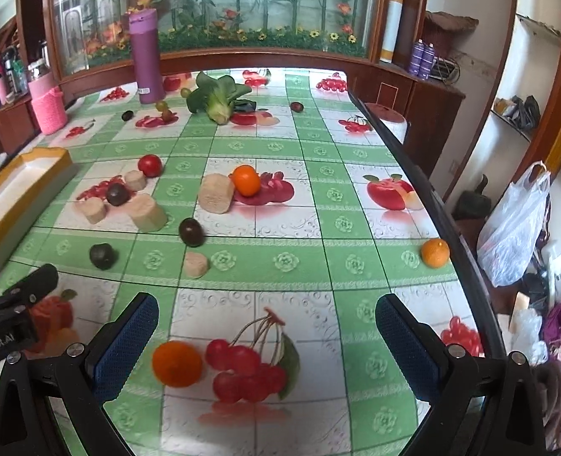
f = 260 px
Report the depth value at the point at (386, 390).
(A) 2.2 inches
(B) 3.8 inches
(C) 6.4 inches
C
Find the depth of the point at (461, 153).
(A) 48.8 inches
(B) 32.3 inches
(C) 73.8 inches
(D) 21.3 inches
A
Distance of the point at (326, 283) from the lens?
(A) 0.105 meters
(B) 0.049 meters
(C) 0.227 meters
C
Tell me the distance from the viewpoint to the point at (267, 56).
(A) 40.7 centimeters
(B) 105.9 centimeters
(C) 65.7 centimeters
B
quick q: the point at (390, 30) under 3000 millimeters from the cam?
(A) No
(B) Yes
B
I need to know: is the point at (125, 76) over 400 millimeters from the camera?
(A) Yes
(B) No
A
